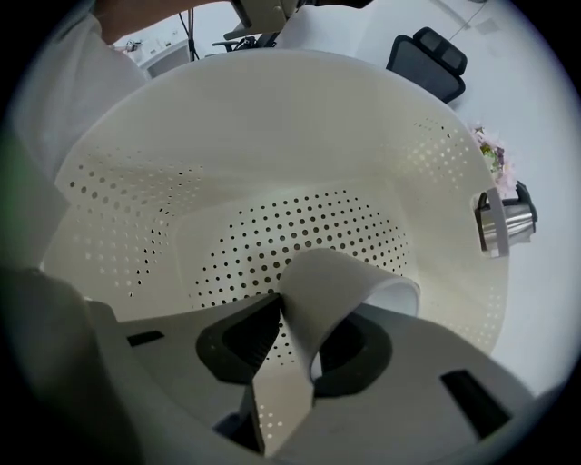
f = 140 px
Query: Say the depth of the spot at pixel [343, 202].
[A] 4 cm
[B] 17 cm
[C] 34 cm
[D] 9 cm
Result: B
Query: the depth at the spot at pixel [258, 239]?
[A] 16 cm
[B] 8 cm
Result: A
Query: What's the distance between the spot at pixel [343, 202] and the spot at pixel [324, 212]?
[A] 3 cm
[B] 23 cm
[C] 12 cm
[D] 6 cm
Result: A
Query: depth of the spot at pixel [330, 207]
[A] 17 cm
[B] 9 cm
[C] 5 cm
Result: A
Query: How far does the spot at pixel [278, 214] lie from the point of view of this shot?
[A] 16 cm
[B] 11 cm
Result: A
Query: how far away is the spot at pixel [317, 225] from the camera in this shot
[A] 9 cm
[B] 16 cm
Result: B
